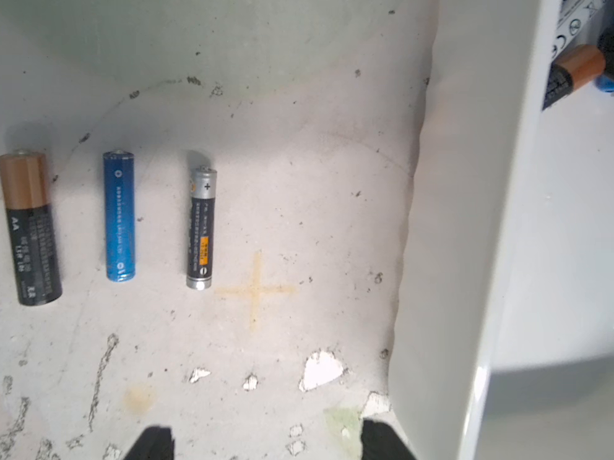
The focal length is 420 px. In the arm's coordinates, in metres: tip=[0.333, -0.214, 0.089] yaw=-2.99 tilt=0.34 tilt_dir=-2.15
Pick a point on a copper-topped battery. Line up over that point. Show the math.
Copper-topped battery: pixel (21, 164)
Going straight down, the gripper lands at: (226, 277)
Error right in the picture ~ -0.066 m
Error up in the picture ~ 0.047 m
Picture right, in the arm's axes = (cos(yaw), sin(yaw)) = (cos(-2.99), sin(-2.99)) = (-0.989, -0.151)
Picture up, in the arm's axes = (-sin(yaw), cos(yaw)) = (0.151, -0.989)
Move = error right * picture right + error up * picture up = -0.066 * (-0.989, -0.151) + 0.047 * (0.151, -0.989) = (0.072, -0.037) m
Target = tip + move = (0.333, -0.214) + (0.072, -0.037) = (0.405, -0.251) m
Distance to move = sqrt(0.072**2 + (-0.037)**2) = 0.081 m
Lined up already (within 0.02 m)? 0.081 >= 0.02, so no
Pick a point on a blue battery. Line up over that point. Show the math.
Blue battery: pixel (116, 159)
Going straight down, the gripper lands at: (226, 277)
Error right in the picture ~ -0.037 m
Error up in the picture ~ 0.047 m
Picture right, in the arm's axes = (cos(yaw), sin(yaw)) = (cos(-2.99), sin(-2.99)) = (-0.989, -0.151)
Picture up, in the arm's axes = (-sin(yaw), cos(yaw)) = (0.151, -0.989)
Move = error right * picture right + error up * picture up = -0.037 * (-0.989, -0.151) + 0.047 * (0.151, -0.989) = (0.044, -0.041) m
Target = tip + move = (0.333, -0.214) + (0.044, -0.041) = (0.377, -0.255) m
Distance to move = sqrt(0.044**2 + (-0.041)**2) = 0.060 m
Lined up already (within 0.02 m)? 0.060 >= 0.02, so no
